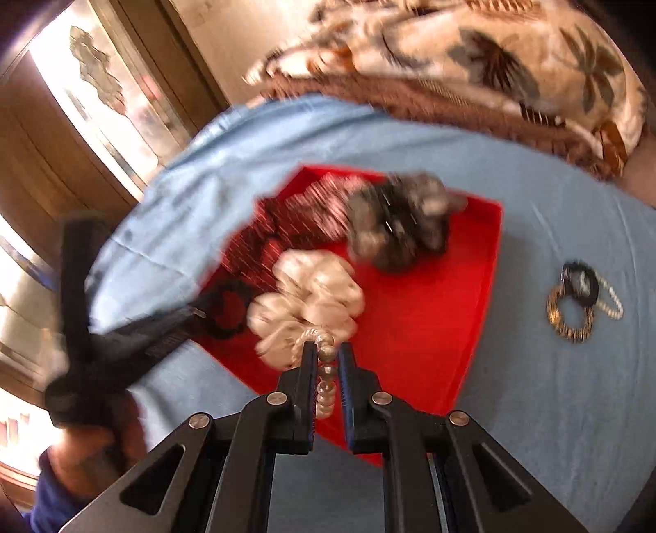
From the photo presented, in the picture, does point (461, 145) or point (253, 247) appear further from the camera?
point (461, 145)

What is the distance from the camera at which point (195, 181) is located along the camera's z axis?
1.307 ft

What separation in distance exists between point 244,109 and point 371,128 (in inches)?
16.23

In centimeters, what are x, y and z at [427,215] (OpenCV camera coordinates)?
(8.2, -5.3, 18.1)

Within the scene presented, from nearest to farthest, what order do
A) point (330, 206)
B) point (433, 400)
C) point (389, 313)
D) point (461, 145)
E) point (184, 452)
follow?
1. point (184, 452)
2. point (433, 400)
3. point (389, 313)
4. point (330, 206)
5. point (461, 145)

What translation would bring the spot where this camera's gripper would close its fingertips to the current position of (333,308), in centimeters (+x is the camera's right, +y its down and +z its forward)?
(0.6, -1.9, 5.0)

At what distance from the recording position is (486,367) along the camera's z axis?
15.5cm

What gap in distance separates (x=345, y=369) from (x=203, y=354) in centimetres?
18.1

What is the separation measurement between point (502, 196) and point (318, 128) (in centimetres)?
31.5

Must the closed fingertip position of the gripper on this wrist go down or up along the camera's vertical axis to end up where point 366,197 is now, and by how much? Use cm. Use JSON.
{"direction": "up", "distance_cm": 11.1}

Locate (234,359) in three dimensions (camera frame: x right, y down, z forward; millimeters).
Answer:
(-79, 67, 207)

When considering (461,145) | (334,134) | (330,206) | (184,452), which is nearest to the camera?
(184,452)

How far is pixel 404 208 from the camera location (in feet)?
0.64

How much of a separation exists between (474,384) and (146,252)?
480 mm

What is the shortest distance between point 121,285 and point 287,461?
1.264 ft

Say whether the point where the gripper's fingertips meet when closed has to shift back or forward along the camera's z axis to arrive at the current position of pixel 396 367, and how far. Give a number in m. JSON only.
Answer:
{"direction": "forward", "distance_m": 0.044}

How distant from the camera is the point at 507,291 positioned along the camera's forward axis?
0.18 m

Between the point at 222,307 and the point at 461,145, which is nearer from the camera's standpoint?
the point at 222,307

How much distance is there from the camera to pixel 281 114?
17.59 inches

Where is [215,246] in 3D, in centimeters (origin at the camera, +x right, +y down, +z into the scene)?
(-13.9, -4.8, 30.2)

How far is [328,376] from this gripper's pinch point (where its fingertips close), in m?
0.02

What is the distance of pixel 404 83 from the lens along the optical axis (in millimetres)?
315

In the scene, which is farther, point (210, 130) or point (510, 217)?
point (210, 130)

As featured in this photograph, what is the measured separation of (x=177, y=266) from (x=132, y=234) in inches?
9.29

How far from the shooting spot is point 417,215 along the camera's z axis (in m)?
0.19

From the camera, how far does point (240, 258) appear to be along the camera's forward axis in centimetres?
22.9

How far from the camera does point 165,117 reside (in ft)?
2.27
